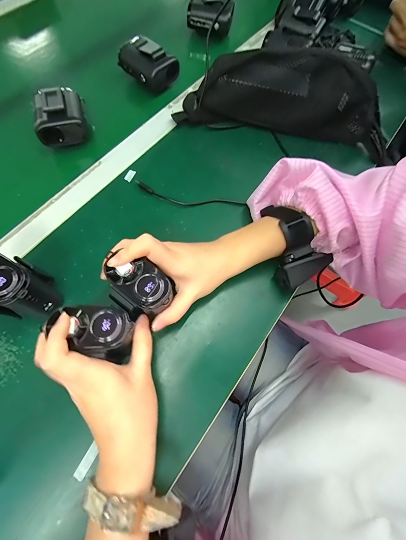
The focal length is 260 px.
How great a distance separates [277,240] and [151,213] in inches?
6.92

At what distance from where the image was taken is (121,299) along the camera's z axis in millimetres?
242

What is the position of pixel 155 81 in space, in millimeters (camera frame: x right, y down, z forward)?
(-77, -308, 419)

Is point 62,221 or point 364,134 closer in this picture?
point 62,221

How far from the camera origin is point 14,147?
0.655 m

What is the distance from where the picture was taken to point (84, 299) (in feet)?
1.014

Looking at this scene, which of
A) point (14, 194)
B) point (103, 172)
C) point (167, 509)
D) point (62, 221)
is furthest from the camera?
point (14, 194)

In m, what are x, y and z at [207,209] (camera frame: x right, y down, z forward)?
(0.007, -0.085, 0.362)

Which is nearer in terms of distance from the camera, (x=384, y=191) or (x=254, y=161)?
(x=384, y=191)

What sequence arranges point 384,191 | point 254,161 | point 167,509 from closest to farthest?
point 167,509 → point 384,191 → point 254,161

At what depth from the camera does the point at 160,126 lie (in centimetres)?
41.1

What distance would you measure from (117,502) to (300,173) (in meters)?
0.343

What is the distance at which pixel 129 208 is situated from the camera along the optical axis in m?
0.358

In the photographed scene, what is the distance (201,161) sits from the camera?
0.406 m

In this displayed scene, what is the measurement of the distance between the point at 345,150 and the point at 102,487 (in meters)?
0.536

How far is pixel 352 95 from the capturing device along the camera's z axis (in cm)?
37.4

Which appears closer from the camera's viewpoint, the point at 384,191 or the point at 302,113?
the point at 384,191

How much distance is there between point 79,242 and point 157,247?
0.152 m

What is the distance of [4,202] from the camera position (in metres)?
0.663

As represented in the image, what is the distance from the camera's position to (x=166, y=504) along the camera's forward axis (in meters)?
0.204

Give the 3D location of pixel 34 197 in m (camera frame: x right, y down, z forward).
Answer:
(-0.449, -0.193, 0.689)

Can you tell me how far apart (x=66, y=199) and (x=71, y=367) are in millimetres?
245

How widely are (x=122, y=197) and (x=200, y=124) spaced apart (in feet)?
0.591
